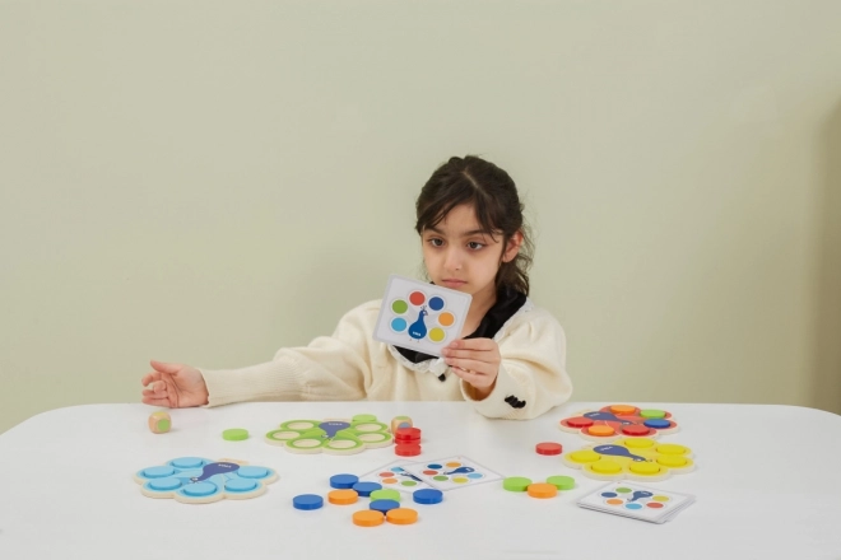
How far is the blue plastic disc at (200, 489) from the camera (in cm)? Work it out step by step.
Edge pixels: (178, 491), (218, 490)
Physical span: about 4.7 cm
Apparent span = sqrt((218 - 178)^2 + (491 - 490)^2) = 40 px
Focal length: about 940 px
Distance from the camera = focal length * physical span / apparent span = 940 * 4.7 / 40 = 110.5 cm
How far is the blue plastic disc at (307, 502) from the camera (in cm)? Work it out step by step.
Edge pixels: (292, 502), (323, 502)
Physical span: about 3.6 cm
Apparent span = 323 - 292 = 31 px
Distance from the camera = focal length * physical span / apparent span = 940 * 3.6 / 31 = 109.2 cm
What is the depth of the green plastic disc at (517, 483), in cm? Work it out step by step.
Edge pixels: (502, 480), (532, 482)
Physical span: about 3.6 cm
Apparent span = sqrt((532 - 502)^2 + (482 - 480)^2) = 30 px
Distance from the camera = focal length * physical span / apparent span = 940 * 3.6 / 30 = 112.8 cm
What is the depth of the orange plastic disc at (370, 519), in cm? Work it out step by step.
Edge pixels: (352, 518), (384, 518)
Physical span: about 3.6 cm
Apparent span = 384 - 352 = 32 px
Distance from the camera = focal length * physical span / apparent span = 940 * 3.6 / 32 = 105.8 cm
